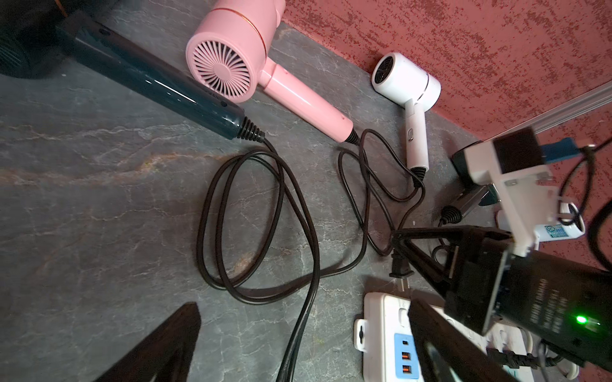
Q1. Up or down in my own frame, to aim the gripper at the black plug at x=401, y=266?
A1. Down.

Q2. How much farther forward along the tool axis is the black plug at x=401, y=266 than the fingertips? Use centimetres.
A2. Approx. 13.3 centimetres.

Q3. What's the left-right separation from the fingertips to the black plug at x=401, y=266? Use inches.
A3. 4.7 inches to the right.

